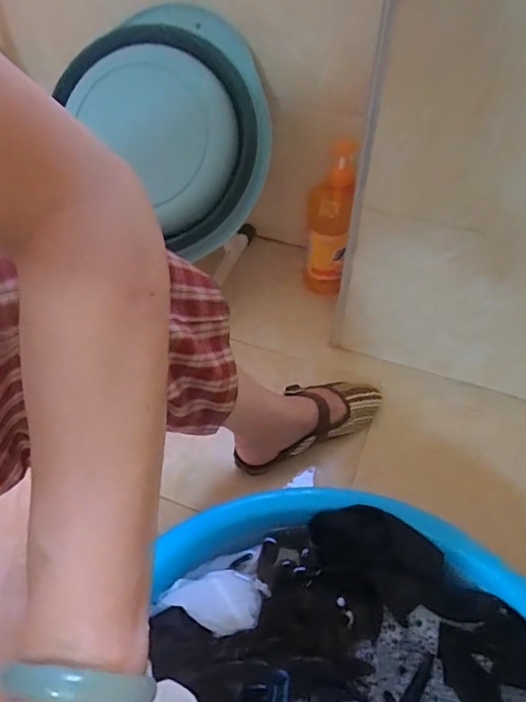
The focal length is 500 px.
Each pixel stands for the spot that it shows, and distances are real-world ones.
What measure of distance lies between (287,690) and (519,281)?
53.5 cm

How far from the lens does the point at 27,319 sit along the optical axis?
0.734ft

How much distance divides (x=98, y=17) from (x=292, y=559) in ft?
2.838

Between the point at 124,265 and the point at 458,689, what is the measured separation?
17.80 inches

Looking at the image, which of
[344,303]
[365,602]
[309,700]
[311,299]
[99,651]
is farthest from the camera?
[311,299]

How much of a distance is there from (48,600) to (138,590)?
37 mm

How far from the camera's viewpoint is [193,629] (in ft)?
1.455

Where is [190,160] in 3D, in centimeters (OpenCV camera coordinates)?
(-11.3, -29.7, 77.3)

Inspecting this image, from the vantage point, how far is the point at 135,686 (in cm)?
21.4

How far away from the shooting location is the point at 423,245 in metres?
0.655

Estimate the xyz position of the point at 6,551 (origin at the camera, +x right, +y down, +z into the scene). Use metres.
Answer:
(-0.358, 0.280, 0.692)

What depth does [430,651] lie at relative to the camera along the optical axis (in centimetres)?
44.3

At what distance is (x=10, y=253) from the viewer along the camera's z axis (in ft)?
0.700

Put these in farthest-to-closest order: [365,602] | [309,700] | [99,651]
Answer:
[365,602], [309,700], [99,651]

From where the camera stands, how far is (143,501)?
0.741ft

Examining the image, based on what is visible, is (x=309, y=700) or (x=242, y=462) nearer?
(x=309, y=700)

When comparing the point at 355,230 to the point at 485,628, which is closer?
the point at 485,628

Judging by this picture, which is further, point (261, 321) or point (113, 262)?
point (261, 321)

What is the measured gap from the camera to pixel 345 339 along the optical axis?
83.8 centimetres

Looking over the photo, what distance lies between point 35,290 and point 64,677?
0.529ft

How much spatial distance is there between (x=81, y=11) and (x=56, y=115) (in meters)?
0.765

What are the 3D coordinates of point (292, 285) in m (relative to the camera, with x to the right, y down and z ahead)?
(0.055, -0.124, 0.945)

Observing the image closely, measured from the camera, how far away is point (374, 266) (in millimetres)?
727
